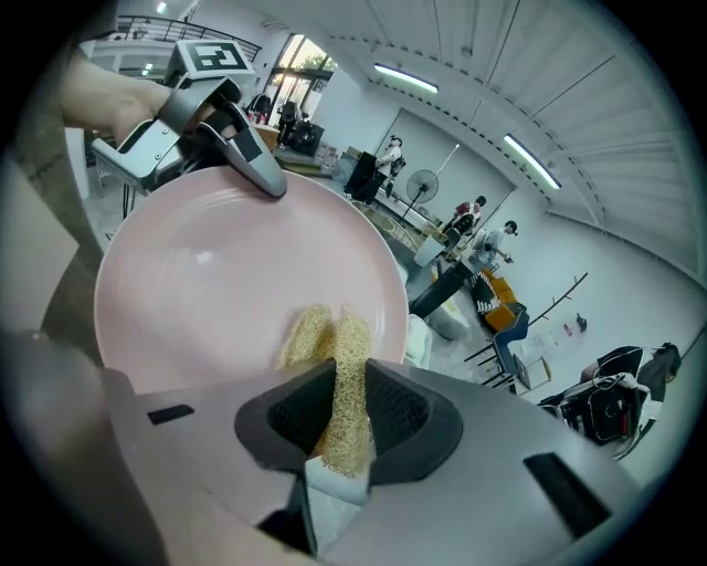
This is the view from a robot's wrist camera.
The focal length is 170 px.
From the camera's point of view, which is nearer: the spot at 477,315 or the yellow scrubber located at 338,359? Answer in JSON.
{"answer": "yellow scrubber located at 338,359"}
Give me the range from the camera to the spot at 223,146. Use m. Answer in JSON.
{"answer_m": 0.10}
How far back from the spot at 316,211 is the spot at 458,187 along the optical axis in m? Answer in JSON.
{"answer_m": 3.17}
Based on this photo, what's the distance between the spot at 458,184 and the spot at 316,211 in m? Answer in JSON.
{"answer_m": 4.64}
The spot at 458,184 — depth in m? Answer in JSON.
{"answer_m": 3.33}
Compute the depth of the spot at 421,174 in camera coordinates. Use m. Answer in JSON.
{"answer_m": 3.22}
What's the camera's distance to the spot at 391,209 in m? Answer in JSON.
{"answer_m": 4.08}
